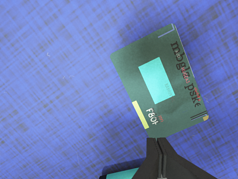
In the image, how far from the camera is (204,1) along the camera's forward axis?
0.108 metres

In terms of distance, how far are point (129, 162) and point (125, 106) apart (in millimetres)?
56

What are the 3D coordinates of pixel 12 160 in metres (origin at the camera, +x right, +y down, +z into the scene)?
(-0.099, 0.066, 0.140)

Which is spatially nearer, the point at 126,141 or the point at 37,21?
the point at 37,21

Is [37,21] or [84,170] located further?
[84,170]

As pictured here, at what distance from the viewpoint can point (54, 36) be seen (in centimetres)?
11.4

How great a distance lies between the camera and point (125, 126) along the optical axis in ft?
0.433

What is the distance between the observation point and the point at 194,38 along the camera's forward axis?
0.114m

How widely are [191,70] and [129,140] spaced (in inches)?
3.14

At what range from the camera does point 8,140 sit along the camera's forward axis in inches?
5.32

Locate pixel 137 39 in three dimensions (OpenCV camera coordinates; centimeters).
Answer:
(1.4, -3.8, 11.4)

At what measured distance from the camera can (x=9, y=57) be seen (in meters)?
0.118

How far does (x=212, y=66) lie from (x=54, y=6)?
12.9cm

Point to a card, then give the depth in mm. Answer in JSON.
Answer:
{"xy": [160, 82], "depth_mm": 122}

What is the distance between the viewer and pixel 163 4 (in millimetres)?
109

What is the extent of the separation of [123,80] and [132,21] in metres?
0.045

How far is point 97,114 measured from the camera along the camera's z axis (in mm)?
129
